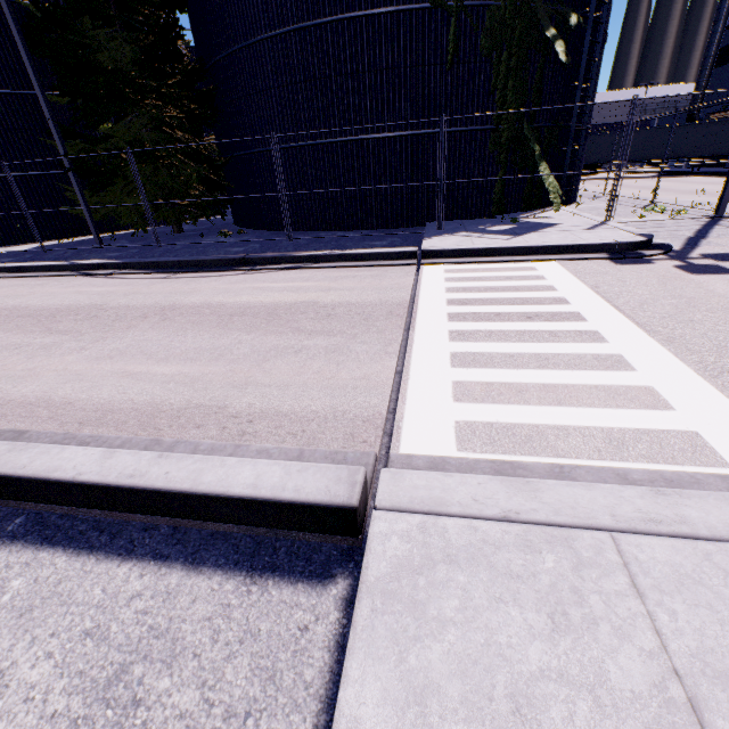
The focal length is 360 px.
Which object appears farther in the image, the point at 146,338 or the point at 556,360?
the point at 146,338

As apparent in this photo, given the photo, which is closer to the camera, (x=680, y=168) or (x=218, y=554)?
(x=218, y=554)

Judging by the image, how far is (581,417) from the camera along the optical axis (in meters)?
3.17

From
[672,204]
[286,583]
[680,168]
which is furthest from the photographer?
[680,168]

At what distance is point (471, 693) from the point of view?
53.5 inches

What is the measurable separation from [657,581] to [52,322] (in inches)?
344

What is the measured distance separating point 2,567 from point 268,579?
187 cm

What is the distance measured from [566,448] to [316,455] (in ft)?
6.43

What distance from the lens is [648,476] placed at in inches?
96.4

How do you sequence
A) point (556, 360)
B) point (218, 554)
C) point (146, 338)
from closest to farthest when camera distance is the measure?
1. point (218, 554)
2. point (556, 360)
3. point (146, 338)

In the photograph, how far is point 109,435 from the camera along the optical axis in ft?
10.8

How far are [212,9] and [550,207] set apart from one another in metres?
14.3

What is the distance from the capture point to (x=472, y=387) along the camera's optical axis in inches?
146

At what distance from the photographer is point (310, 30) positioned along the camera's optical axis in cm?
1130

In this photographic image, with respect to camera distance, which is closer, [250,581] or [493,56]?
[250,581]

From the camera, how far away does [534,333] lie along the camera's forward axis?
188 inches

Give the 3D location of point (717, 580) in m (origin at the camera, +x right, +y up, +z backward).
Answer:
(1.60, -0.98, -1.65)

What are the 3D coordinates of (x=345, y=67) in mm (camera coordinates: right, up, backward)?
(-591, 9330, -11461)

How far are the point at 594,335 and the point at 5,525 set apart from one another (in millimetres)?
6147

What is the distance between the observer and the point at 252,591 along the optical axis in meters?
2.22

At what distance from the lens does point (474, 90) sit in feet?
38.3

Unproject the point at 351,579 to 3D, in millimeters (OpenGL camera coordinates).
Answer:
(-81, -1324, -2248)

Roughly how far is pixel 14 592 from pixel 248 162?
15.9m
